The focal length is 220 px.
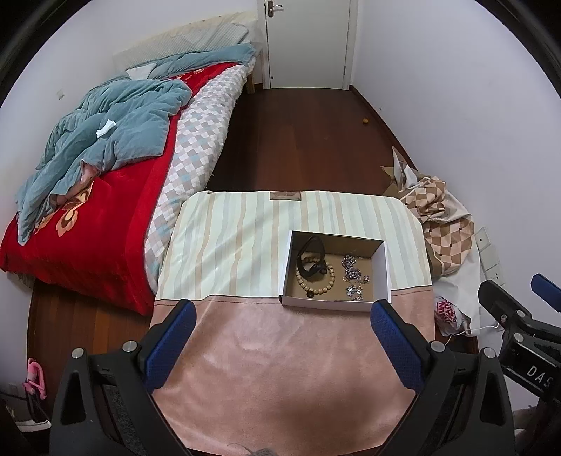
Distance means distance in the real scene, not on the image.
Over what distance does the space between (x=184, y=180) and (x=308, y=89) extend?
2036mm

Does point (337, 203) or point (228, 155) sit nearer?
point (337, 203)

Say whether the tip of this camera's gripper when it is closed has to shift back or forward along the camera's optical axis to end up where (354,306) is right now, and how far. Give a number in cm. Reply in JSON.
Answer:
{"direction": "forward", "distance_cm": 20.3}

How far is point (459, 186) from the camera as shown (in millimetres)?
755

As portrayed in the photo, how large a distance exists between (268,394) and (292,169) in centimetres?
113.9

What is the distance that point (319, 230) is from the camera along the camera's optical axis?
1.521ft

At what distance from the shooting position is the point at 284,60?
1.62m

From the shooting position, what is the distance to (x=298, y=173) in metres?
1.20

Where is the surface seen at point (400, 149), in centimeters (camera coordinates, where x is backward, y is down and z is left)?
(-125.8, -61.9, -82.7)

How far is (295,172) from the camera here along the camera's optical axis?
3.968ft

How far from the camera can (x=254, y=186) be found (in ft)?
3.79

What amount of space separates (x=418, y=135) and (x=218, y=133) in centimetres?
113.8

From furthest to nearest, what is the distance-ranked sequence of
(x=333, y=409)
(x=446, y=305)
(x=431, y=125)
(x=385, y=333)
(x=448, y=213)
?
(x=431, y=125) > (x=448, y=213) > (x=446, y=305) > (x=333, y=409) > (x=385, y=333)

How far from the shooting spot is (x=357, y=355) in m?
0.33

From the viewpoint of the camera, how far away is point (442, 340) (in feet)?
2.16

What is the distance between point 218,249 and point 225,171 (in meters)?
0.92

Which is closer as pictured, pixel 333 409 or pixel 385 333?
pixel 385 333

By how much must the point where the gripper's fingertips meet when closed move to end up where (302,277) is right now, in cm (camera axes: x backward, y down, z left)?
(-27.7, 4.1, -3.9)

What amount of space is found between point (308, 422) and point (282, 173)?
1.16m

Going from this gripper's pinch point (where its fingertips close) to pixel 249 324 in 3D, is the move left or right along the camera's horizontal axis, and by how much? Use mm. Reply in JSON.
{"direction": "left", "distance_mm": 59}

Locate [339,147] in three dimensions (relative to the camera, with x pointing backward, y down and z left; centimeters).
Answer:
(-133.6, -61.7, -38.8)

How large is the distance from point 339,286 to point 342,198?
222 mm

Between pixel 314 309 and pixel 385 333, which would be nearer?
pixel 385 333

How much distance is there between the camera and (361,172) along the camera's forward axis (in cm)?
121.5

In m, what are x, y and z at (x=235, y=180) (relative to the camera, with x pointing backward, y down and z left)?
(-1.182, -0.331, 0.267)

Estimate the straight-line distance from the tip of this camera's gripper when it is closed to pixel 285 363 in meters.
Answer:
0.27

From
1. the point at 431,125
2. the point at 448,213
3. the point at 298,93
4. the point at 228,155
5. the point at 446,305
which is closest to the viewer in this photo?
the point at 446,305
